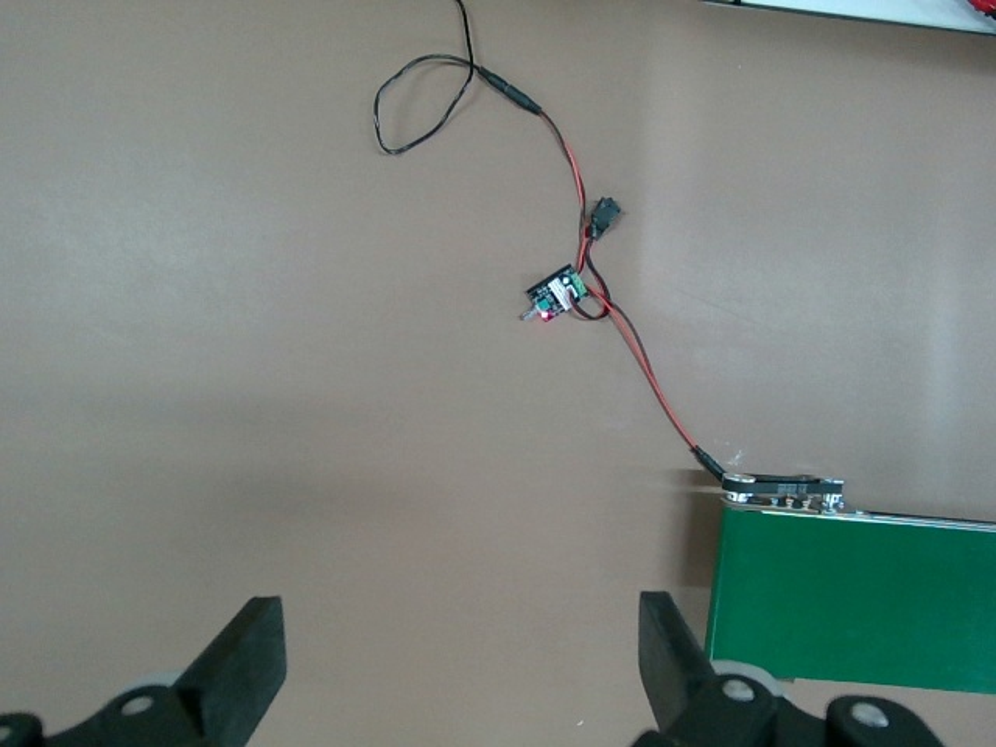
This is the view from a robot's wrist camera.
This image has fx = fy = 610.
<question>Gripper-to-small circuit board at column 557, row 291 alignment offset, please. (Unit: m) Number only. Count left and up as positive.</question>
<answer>[-0.061, 0.109]</answer>
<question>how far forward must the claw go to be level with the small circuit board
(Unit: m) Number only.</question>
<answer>0.412</answer>
